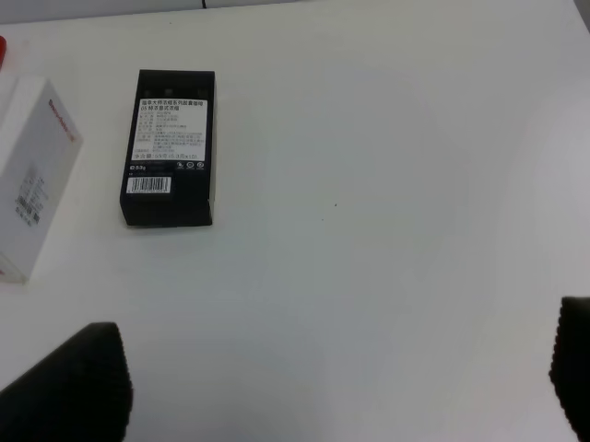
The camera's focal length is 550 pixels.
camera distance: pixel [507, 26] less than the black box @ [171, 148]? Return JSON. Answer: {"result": false}
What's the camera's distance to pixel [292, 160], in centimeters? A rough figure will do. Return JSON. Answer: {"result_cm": 50}
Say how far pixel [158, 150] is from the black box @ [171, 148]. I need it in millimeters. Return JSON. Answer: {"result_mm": 10}
